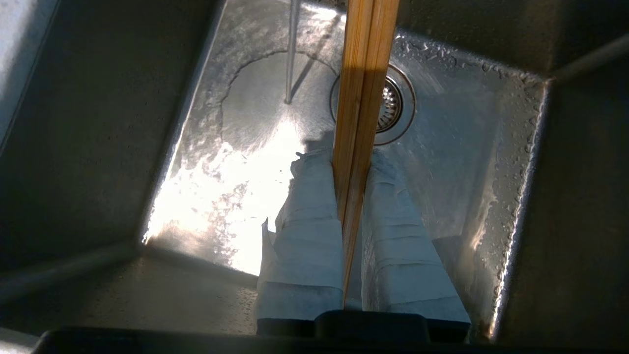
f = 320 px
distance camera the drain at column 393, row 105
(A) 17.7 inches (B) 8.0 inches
A
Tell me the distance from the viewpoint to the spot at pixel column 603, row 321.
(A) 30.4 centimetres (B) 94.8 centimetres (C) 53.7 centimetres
A
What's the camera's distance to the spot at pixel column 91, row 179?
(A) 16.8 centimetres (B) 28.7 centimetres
B
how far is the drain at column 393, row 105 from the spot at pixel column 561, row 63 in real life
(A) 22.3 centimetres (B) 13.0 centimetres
A
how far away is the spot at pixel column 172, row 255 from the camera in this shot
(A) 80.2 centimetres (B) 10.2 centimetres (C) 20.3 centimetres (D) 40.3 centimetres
D
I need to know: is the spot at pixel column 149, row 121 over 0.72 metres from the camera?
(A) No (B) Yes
A
